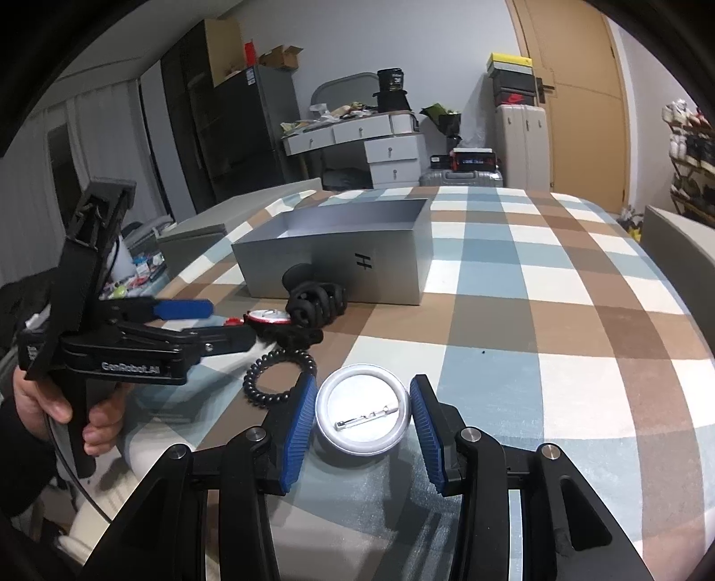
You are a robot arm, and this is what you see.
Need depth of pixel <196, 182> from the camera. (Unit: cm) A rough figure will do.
216

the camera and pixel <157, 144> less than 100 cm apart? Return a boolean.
false

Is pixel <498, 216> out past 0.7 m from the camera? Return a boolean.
false

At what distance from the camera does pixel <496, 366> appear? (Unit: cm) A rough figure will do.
15

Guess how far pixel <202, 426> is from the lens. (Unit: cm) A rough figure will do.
15

